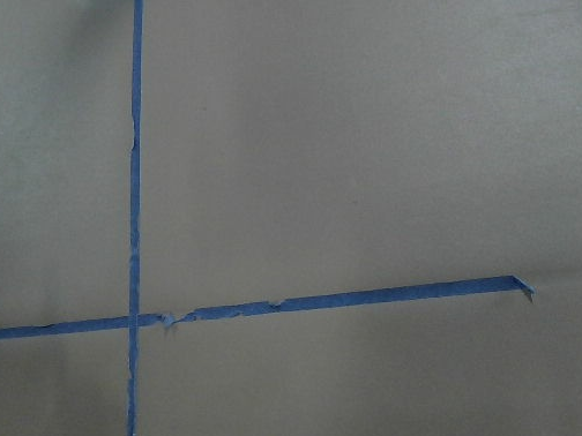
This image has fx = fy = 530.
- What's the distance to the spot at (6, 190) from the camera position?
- Around 54.6 centimetres.
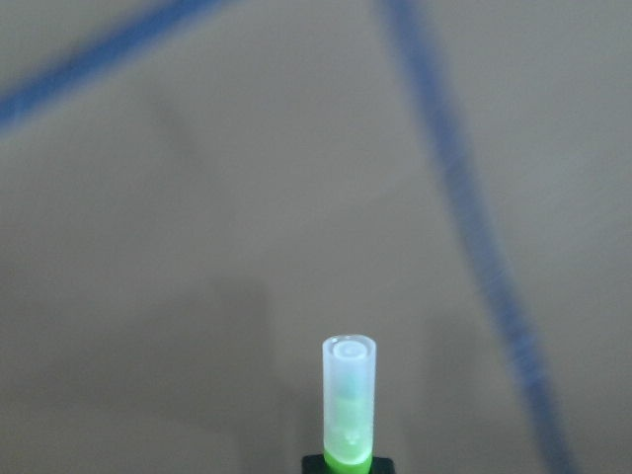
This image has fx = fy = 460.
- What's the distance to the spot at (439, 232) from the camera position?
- Around 17.1 centimetres.
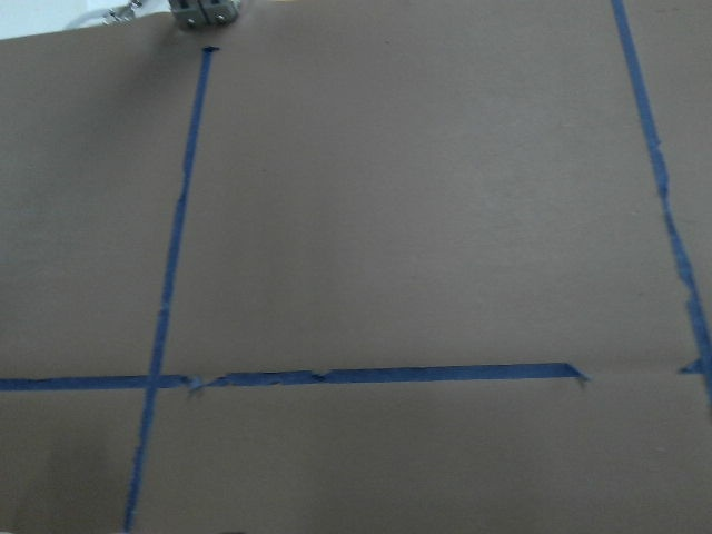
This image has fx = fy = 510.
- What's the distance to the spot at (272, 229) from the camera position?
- Around 41.3 centimetres.
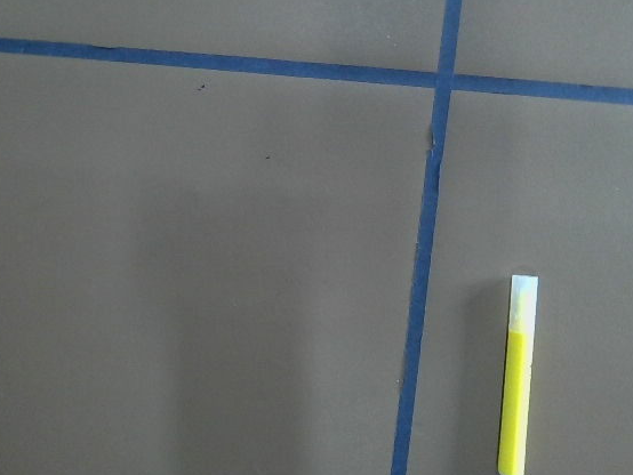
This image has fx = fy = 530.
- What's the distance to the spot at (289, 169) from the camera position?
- Around 35.1 centimetres.
